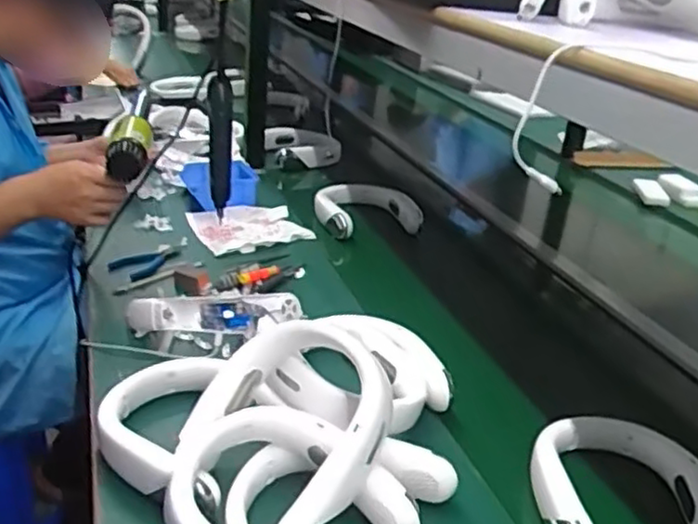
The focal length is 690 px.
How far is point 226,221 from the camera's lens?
1.277 meters

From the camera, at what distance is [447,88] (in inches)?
109.77

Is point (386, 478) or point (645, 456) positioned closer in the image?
point (386, 478)

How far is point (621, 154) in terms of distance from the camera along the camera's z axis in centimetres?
196.9

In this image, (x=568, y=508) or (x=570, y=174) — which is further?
(x=570, y=174)

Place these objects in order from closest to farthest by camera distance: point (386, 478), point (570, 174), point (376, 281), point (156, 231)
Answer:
point (386, 478) → point (156, 231) → point (376, 281) → point (570, 174)

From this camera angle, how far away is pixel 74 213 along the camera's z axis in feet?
3.076

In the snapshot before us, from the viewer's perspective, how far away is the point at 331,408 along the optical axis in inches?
29.54

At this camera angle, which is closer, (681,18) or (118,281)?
(681,18)

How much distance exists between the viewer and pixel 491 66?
0.693 metres

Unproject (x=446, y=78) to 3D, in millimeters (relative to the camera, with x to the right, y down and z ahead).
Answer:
(382, -714, 2705)

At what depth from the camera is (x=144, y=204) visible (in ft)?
4.149

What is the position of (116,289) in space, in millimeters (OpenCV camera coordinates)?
(-352, 41, 1052)

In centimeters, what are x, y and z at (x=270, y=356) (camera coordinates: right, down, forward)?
(-8.4, 10.1, 74.2)

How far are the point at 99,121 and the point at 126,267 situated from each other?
575 millimetres

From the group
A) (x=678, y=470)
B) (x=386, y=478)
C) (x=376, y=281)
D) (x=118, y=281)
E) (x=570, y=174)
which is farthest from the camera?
(x=570, y=174)

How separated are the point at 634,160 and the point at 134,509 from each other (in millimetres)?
1735

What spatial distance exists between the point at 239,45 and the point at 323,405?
225.7cm

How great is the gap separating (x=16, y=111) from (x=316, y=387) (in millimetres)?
654

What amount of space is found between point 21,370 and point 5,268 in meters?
0.161

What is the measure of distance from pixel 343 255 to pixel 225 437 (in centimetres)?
71.4

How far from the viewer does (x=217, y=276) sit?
107.8cm

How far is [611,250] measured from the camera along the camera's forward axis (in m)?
2.287
